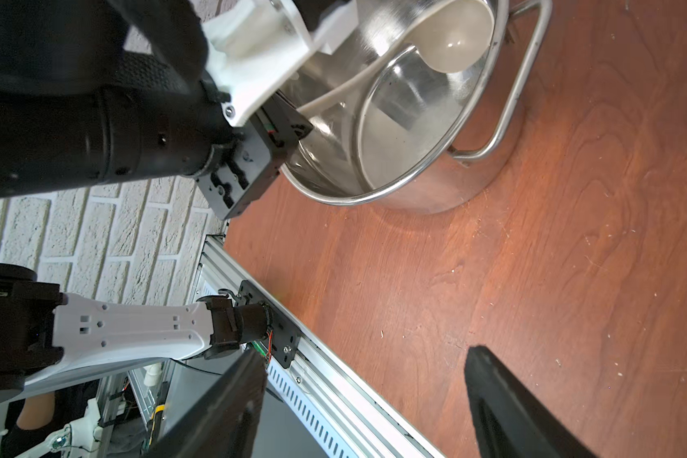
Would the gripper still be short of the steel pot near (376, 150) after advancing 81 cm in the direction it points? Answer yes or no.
No.
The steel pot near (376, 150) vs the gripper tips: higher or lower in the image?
Higher.
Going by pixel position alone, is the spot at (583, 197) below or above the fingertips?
Above.
